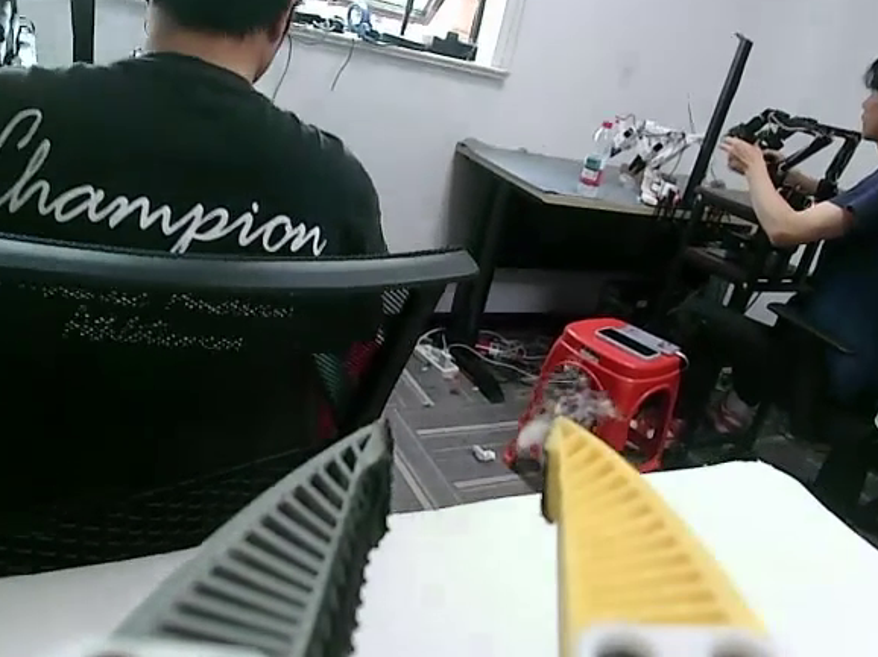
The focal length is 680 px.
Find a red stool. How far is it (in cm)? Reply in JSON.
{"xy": [629, 364], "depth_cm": 161.8}
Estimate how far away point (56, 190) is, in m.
0.513
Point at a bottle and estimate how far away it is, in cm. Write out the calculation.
Pixel: (591, 178)
Edge pixels: (585, 197), (608, 121)
Size in pixels = sqrt((608 - 585)^2 + (197 - 121)^2) = 79 px
True size: about 21.7 cm
Distance = focal length * true size / size in pixels = 680 * 21.7 / 79 = 186.8 cm
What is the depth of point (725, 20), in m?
2.427
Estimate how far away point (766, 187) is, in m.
1.647
